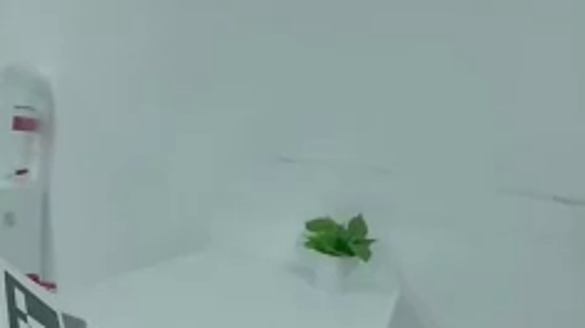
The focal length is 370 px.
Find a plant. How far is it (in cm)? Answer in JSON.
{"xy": [331, 237], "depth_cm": 89.6}
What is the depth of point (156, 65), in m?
1.139
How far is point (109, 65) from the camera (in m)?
1.201
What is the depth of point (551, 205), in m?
0.847
